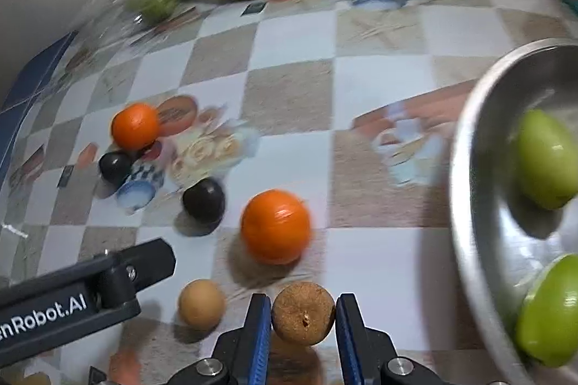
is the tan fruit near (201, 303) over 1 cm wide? Yes.
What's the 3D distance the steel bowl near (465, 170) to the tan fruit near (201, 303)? 14.2 cm.
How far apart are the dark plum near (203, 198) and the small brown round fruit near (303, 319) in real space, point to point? 9.8 cm.
